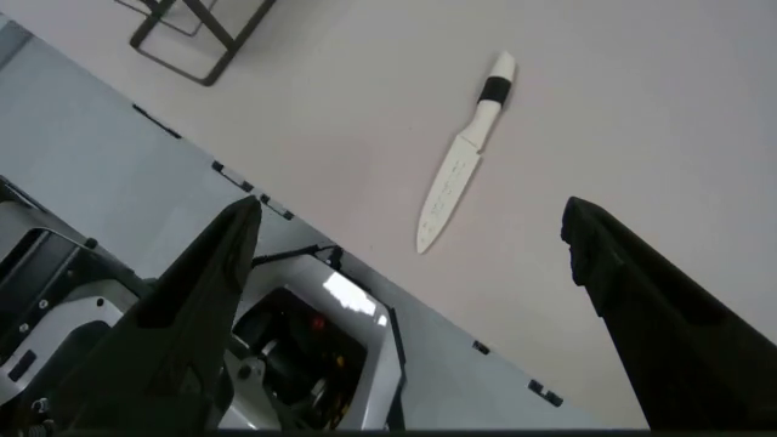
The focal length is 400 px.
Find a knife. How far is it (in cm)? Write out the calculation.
Pixel: (457, 169)
Endpoints: (417, 249), (512, 58)
Span in the image = √((512 − 417)² + (249 − 58)²) = 213 px
Real span ≈ 18.2 cm
Depth = focal length × real span ÷ span in the image = 400 × 18.2 ÷ 213 = 34.2 cm
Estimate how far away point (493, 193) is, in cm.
32.4
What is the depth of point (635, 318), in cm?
8.8
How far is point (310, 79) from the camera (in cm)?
36.6
